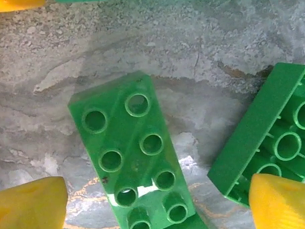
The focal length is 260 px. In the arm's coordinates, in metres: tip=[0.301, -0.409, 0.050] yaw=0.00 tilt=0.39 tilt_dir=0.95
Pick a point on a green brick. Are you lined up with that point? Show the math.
Green brick: pixel (133, 164)
Where the gripper would land: (151, 177)
Gap right in the picture ~ -0.007 m
Gap up in the picture ~ 0.006 m
Picture right, in the arm's axes = (cos(yaw), sin(yaw)) = (cos(0.00), sin(0.00)) = (1.000, 0.000)
Picture up, in the arm's axes = (-sin(yaw), cos(yaw)) = (0.000, 1.000)
Move = gap right * picture right + gap up * picture up = -0.007 * (1.000, 0.000) + 0.006 * (0.000, 1.000) = (-0.007, 0.006) m
Target = tip + move = (0.301, -0.409) + (-0.007, 0.006) = (0.294, -0.403) m
Length of the move = sqrt((-0.007)**2 + 0.006**2) = 0.009 m
Lined up (within 0.02 m)? 0.009 < 0.02, so yes
